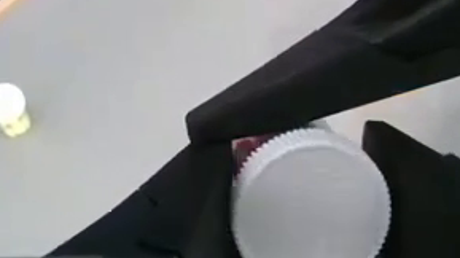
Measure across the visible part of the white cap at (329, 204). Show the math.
Real span: about 2.6 cm
Edge pixels: (230, 204), (390, 204)
Span in the image = 390 - 230 = 160 px
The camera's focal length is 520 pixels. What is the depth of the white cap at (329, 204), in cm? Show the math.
Distance = focal length * real span / span in the image = 520 * 2.6 / 160 = 8.4 cm
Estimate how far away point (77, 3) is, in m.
0.472
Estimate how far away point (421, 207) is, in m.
0.077
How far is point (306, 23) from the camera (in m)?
0.528
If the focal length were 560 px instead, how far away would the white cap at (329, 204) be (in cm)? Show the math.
Distance = focal length * real span / span in the image = 560 * 2.6 / 160 = 9.1 cm
